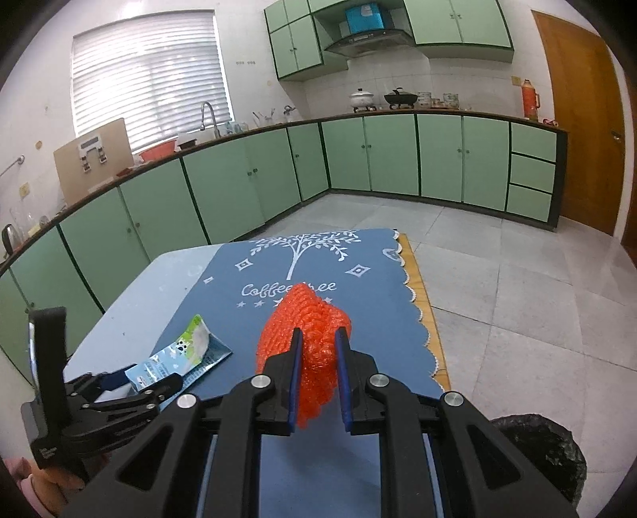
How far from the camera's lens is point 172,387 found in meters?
0.178

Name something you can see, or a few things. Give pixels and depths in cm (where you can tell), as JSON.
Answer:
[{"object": "crumpled orange bubble-wrap sheet", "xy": [302, 314], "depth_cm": 15.2}, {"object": "black trash bag", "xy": [537, 450]}]

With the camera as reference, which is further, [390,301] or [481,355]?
[481,355]

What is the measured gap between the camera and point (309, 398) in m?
0.113

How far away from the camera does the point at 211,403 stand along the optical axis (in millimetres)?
67

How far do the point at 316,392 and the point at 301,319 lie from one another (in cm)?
4.7

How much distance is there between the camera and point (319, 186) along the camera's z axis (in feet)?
7.520

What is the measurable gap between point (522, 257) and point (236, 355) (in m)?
1.518

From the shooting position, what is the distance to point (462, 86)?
1.432 metres

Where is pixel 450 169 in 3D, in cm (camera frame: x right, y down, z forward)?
(100.2, -77.9, 155.9)

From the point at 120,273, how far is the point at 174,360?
1.359 m

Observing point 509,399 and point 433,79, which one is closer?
point 509,399

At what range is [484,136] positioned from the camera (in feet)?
4.028

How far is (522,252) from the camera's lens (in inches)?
42.69

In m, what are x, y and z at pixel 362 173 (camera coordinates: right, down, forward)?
(0.396, -0.906, 2.096)

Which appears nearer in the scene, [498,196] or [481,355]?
[481,355]

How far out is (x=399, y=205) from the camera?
1.906 meters

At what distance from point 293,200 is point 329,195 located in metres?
0.507
